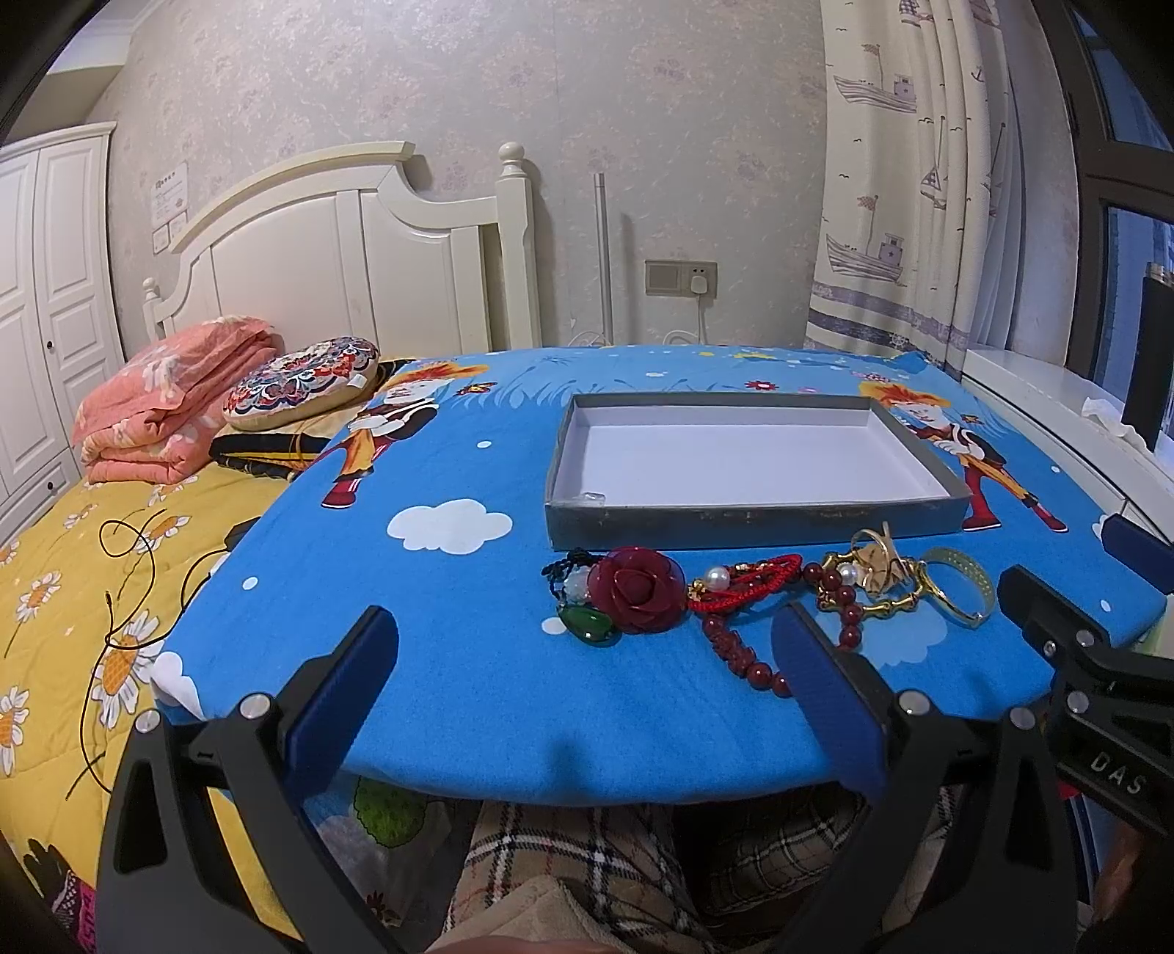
From the lens, the red fabric rose is about eight inches away.
Side to side, the width of the red fabric rose is about two inches.
Looking at the green stone at (x=588, y=624) and the blue cartoon-print cloth, the camera sits closer to the green stone.
